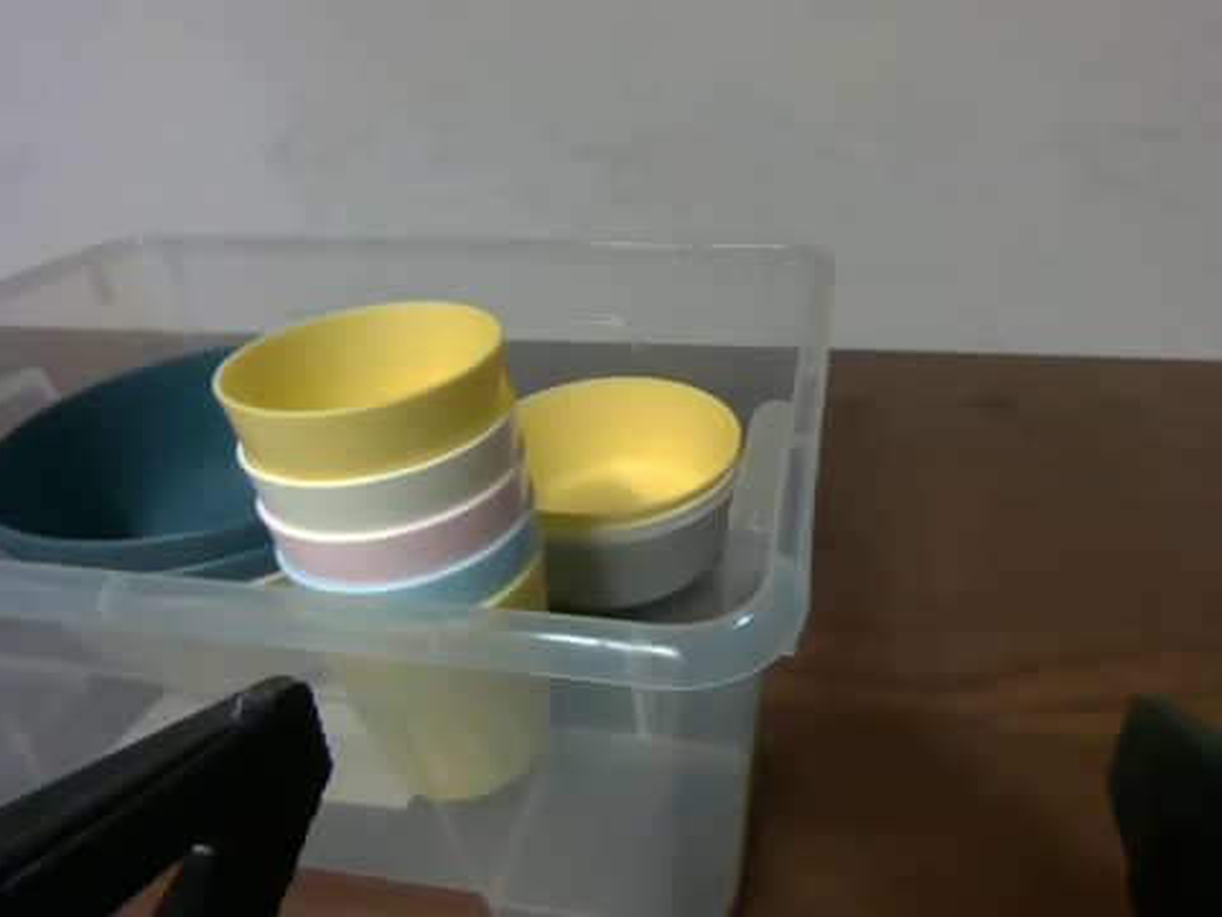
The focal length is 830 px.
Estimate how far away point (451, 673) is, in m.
0.186
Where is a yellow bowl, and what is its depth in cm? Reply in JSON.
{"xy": [630, 436], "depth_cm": 40.9}
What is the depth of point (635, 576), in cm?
33.4
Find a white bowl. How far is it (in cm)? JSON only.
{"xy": [383, 500], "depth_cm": 20.1}
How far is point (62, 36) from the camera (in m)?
0.594
